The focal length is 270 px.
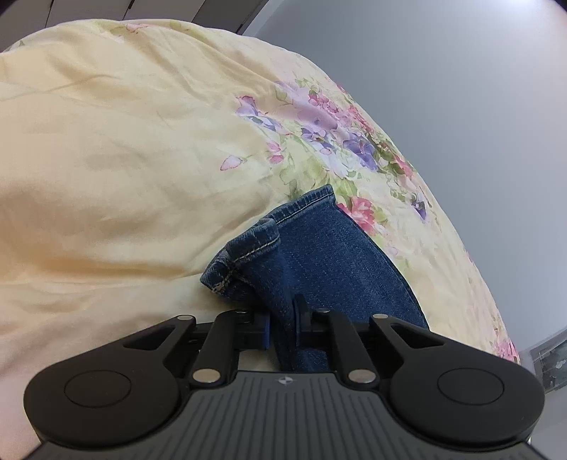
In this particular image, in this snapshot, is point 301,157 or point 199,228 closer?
point 199,228

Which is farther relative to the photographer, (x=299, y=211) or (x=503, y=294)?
(x=503, y=294)

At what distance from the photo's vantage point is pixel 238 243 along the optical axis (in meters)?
0.114

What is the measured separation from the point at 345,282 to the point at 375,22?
216.9 centimetres

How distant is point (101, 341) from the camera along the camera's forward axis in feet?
0.285

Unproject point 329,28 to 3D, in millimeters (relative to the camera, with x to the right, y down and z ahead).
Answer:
(367, -1704, 1646)

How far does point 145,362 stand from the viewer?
0.060m

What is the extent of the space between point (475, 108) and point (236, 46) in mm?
1750

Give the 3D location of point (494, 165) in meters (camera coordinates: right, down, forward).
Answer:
(1.393, -0.470, 1.303)

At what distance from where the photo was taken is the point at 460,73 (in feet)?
4.055

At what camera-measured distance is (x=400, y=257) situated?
283 millimetres

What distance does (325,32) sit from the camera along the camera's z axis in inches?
66.16

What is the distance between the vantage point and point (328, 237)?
0.206 metres

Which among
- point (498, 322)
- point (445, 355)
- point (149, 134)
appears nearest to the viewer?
point (445, 355)

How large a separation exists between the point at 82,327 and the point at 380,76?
2081mm

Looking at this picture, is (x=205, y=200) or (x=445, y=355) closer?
(x=445, y=355)

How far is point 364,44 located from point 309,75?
1.639 m

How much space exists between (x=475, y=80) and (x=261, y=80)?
5.899 ft

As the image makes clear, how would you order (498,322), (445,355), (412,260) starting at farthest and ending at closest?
(498,322), (412,260), (445,355)

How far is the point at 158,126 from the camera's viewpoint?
0.166 meters

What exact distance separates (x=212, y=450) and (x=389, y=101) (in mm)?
2025

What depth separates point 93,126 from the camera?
4.87 inches

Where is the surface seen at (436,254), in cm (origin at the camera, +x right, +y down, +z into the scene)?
(28.4, 3.5, 43.7)
